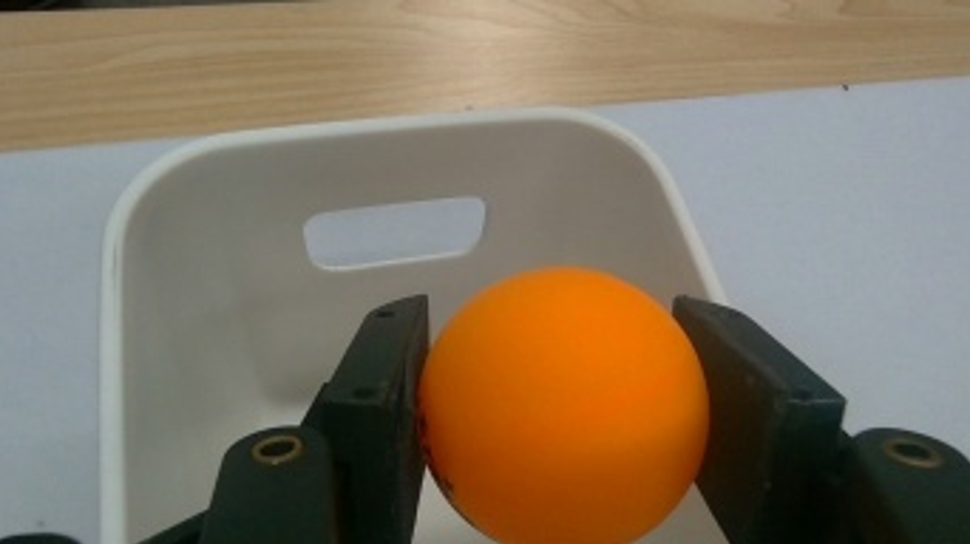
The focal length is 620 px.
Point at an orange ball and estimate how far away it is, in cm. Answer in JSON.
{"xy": [565, 398], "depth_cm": 7.8}
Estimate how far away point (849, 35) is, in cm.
33.9
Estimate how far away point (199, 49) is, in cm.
27.5
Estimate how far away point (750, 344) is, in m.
0.085
